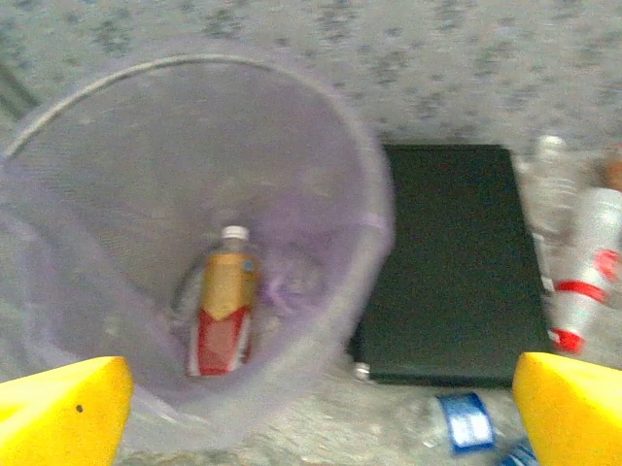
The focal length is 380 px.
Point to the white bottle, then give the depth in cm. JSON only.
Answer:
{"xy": [583, 282], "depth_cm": 42.6}

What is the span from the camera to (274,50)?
408mm

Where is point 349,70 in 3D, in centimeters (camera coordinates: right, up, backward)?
(3.9, 18.7, -43.6)

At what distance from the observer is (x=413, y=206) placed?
0.462 metres

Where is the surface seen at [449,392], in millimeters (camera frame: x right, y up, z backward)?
(145, -173, -410)

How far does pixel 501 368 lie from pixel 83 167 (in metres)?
0.413

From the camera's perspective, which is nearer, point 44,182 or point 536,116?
point 44,182

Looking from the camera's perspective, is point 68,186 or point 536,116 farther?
point 536,116

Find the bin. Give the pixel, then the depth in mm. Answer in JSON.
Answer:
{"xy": [321, 127], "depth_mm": 273}

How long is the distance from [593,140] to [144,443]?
666mm

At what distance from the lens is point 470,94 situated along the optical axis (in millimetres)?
474

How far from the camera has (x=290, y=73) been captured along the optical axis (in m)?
0.279

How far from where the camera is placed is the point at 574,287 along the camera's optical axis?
1.409ft

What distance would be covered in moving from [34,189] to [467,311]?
398 millimetres

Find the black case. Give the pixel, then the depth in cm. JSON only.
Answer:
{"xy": [457, 263], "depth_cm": 42.7}

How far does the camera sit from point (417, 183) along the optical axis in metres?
0.476

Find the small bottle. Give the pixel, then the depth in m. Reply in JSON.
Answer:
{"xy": [468, 427], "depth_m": 0.361}

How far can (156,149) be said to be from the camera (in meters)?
0.338

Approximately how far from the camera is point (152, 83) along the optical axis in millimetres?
295

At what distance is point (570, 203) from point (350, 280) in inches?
18.51

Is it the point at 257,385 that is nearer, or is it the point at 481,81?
the point at 257,385
